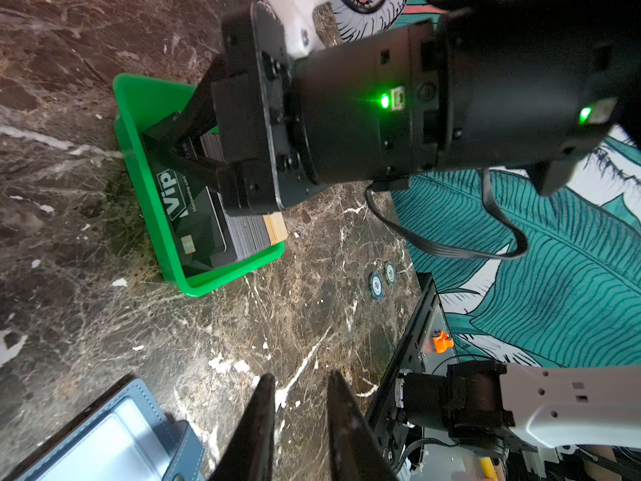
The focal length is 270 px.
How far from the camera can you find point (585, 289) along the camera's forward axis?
53.0 centimetres

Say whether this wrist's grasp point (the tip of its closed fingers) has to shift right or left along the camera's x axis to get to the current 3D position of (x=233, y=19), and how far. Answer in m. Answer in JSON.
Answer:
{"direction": "left", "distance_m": 0.019}

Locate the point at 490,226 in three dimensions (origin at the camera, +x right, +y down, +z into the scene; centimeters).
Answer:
(33.5, -2.8, 56.8)

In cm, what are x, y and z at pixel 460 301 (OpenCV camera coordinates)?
(31.5, 12.8, 64.9)

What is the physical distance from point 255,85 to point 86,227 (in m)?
0.143

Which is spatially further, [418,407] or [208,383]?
[418,407]

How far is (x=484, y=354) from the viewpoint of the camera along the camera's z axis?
665 millimetres

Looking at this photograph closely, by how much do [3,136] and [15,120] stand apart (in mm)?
11

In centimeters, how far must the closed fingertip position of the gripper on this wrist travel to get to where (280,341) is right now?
17.0

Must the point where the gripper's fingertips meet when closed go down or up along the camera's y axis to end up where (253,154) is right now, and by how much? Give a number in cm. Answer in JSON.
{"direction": "up", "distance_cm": 7.6}

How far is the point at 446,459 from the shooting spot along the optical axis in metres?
0.514

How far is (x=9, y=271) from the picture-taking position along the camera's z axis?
123 mm

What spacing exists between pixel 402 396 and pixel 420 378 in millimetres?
34

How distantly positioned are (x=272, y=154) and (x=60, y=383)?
16.0 cm

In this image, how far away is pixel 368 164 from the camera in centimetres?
11.2

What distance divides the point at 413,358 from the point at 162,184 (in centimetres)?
45.1

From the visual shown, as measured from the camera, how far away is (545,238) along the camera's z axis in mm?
532

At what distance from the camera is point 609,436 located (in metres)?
0.252

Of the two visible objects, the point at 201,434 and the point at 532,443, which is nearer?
the point at 201,434

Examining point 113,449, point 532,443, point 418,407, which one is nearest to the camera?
point 113,449

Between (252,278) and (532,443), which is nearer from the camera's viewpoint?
(252,278)

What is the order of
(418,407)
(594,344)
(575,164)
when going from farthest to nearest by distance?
(594,344) > (418,407) > (575,164)

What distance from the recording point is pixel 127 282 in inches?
6.47

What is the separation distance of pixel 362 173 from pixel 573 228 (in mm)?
573

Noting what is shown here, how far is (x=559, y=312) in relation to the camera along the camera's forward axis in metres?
0.561

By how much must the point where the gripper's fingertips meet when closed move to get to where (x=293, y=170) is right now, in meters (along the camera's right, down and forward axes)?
(-0.003, -0.075, 0.014)

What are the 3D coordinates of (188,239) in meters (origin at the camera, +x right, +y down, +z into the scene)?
(-0.089, -0.001, 0.172)
